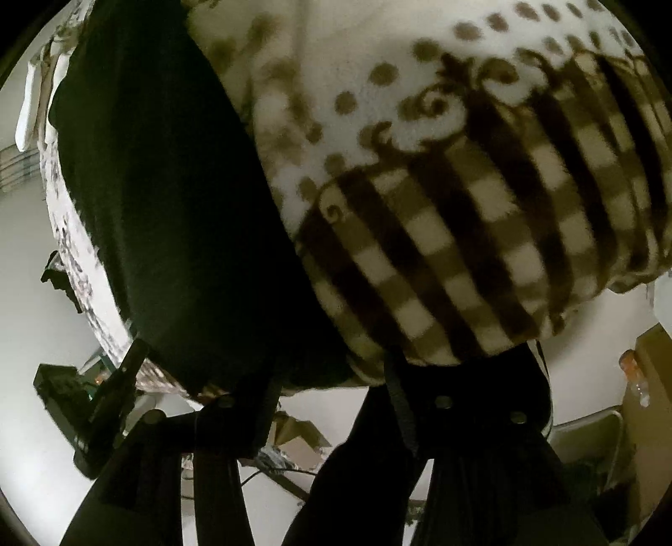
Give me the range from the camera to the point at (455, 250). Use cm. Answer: 7.9
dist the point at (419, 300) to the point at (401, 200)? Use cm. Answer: 3.9
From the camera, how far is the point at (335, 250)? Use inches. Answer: 4.0
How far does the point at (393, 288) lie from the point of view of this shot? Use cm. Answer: 9.9
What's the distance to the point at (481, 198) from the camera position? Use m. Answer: 0.067
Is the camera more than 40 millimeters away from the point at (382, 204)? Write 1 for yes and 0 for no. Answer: 1
